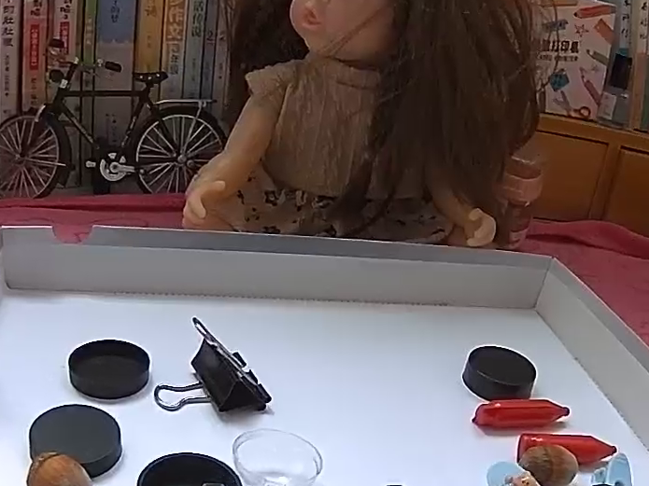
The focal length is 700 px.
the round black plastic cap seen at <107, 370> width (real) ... 3 centimetres
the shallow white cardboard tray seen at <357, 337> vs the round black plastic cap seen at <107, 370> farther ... the shallow white cardboard tray
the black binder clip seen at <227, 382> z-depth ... 27 centimetres
